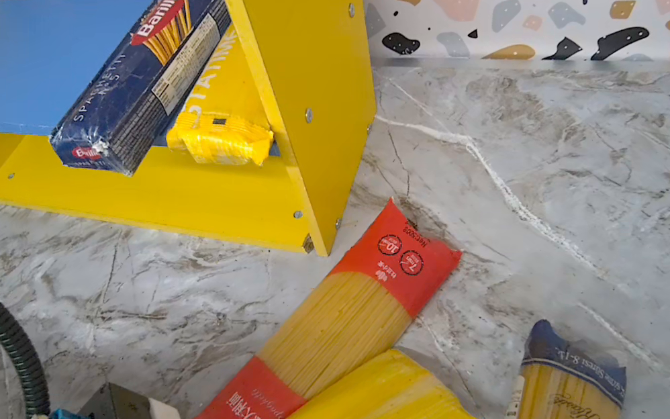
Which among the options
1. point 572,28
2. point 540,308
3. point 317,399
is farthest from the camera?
point 572,28

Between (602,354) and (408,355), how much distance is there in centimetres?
14.7

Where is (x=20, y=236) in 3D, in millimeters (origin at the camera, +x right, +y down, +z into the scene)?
(-392, 34, 548)

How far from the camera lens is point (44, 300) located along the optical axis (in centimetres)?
48.2

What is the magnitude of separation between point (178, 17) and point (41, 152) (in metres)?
0.36

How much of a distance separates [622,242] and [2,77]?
2.065 feet

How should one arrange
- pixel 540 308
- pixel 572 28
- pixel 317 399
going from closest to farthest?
pixel 317 399 → pixel 540 308 → pixel 572 28

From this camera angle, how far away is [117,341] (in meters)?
0.43

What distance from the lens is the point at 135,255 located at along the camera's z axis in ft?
1.62

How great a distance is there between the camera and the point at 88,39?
1.613ft

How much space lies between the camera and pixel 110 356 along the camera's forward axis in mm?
425

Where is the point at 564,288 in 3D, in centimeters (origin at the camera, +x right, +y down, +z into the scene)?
(19.4, 6.4, 38.5)

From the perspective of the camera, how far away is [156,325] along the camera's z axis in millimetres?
437

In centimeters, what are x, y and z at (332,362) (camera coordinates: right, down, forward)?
(-0.3, 11.8, 35.7)

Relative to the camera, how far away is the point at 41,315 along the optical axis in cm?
47.0

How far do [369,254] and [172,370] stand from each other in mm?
209

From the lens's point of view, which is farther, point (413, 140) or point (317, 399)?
point (413, 140)

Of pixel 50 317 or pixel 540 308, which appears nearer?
pixel 540 308

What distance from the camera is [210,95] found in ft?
1.09

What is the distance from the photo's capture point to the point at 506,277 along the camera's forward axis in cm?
40.1

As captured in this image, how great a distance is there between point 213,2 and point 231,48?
85 millimetres

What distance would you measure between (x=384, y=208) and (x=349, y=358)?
0.539 ft

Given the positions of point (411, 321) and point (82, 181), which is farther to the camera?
point (82, 181)
